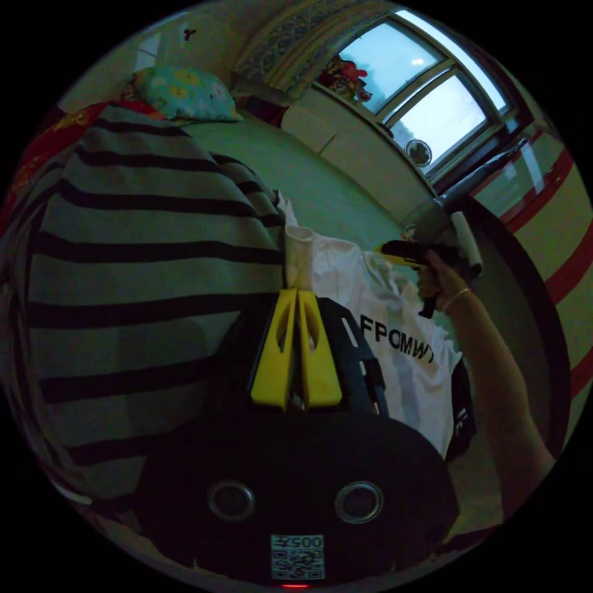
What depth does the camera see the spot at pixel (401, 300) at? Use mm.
Roughly 578 millimeters.
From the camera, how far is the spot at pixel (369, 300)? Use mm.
Roughly 515 millimeters.
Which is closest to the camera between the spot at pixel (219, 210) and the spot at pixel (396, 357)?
The spot at pixel (219, 210).
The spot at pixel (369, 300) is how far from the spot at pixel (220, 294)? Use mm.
Roughly 465 millimeters.
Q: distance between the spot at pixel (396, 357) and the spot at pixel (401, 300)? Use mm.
Roughly 215 millimeters.
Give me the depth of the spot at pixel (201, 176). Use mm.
Roughly 145 millimeters.
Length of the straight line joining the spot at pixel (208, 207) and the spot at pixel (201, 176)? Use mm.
Roughly 43 millimeters.
